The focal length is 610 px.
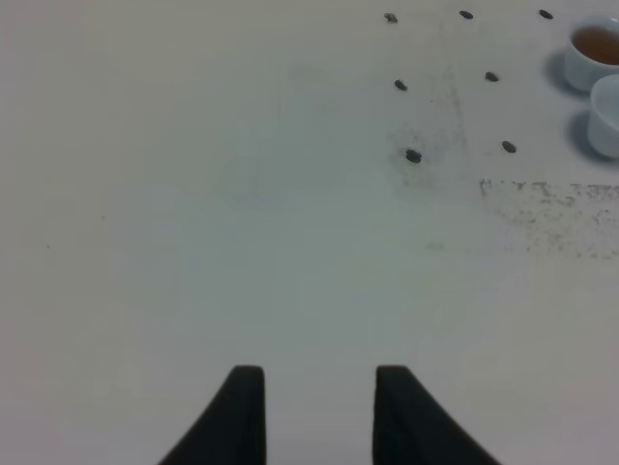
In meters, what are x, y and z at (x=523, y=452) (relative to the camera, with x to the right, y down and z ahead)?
(0.115, 0.118, 0.334)

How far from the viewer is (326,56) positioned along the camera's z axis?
48.8 centimetres

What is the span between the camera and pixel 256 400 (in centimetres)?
10.4

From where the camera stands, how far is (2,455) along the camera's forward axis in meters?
0.312

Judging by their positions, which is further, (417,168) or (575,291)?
(417,168)

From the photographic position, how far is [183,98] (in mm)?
453

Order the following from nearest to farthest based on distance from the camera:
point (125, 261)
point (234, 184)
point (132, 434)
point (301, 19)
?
point (132, 434) < point (125, 261) < point (234, 184) < point (301, 19)

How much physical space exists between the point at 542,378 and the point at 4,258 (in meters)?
0.325

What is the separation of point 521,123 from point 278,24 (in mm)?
207

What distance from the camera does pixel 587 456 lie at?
336 mm

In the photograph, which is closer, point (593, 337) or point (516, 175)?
point (593, 337)

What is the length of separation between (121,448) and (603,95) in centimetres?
38.6

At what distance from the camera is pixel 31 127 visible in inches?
16.83

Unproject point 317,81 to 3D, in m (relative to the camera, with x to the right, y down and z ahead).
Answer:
(0.006, -0.115, 0.473)

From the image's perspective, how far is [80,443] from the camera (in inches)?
12.53

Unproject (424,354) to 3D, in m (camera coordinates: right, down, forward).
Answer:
(0.067, 0.071, 0.360)

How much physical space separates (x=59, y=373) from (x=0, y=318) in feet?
0.164

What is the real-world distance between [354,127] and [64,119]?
205 millimetres

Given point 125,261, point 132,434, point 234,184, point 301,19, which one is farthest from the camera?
point 301,19

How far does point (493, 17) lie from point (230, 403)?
1.651ft

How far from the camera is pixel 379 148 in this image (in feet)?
1.451

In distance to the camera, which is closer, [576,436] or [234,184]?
[576,436]

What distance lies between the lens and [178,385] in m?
0.339
